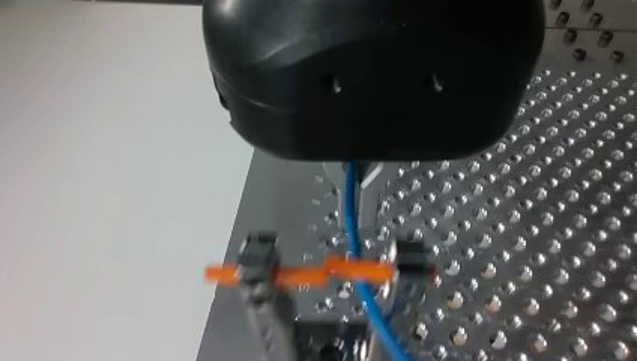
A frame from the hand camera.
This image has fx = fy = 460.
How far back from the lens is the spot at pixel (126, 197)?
It's roughly 12.5 in from the lens.
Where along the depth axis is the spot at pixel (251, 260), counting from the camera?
Depth: 3.0 in.
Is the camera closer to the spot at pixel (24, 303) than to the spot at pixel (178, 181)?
Yes
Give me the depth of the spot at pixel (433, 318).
Around 9.6 in.
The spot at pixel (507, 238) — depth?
Somewhere near 10.8 in.
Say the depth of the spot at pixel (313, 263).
Maybe 10.5 in.
